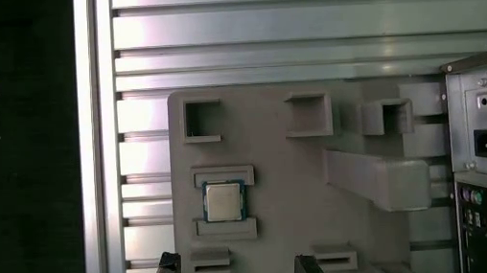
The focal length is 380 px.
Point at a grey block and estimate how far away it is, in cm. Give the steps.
Location: (394, 182)
Opposite edges: (375, 204), (380, 156)
Apparent size = √((380 − 375)² + (204 − 156)²) = 48 px
Actual size ≈ 2.9 cm
Depth = focal length × actual size / apparent size = 380 × 2.9 / 48 = 23.0 cm
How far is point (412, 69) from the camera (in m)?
0.36
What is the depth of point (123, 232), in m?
0.36
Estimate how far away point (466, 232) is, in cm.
33.6
